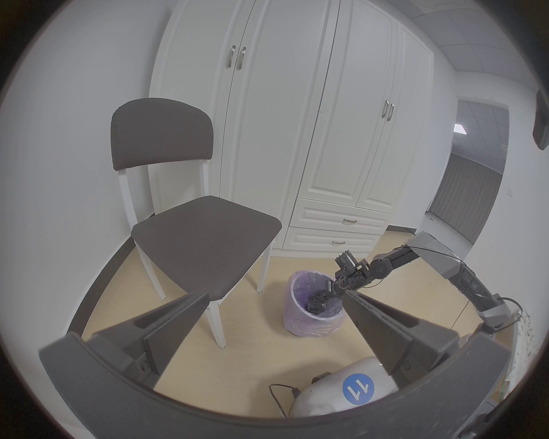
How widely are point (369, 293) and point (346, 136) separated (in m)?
0.97

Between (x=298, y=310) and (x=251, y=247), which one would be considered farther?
(x=298, y=310)

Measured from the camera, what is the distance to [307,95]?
0.53 m

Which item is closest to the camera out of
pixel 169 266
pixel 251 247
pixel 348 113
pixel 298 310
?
pixel 169 266

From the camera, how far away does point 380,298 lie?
0.79 metres

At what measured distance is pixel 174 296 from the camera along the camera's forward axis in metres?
0.59

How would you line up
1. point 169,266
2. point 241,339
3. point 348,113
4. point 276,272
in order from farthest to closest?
point 276,272 → point 348,113 → point 241,339 → point 169,266

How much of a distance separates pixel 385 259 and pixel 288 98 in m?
0.71

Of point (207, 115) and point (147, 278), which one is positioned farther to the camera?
point (147, 278)

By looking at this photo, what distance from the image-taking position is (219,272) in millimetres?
292

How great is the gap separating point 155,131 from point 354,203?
1.01m

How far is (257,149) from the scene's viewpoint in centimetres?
63.8

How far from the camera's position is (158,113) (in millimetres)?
308

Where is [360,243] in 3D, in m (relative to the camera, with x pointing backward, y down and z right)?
(-1.044, 0.184, 0.673)

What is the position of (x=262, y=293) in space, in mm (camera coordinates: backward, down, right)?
(-730, 388, -58)

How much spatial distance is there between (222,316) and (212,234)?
17.44 inches

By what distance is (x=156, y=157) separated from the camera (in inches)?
13.99

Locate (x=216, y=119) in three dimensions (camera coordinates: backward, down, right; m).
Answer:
(-0.542, -0.440, -0.249)

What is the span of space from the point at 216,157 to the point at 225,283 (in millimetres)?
572

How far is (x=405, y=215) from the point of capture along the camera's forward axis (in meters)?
1.72

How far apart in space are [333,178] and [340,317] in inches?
25.84

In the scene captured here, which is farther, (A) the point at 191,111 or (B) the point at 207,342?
(B) the point at 207,342

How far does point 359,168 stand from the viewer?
29.04 inches
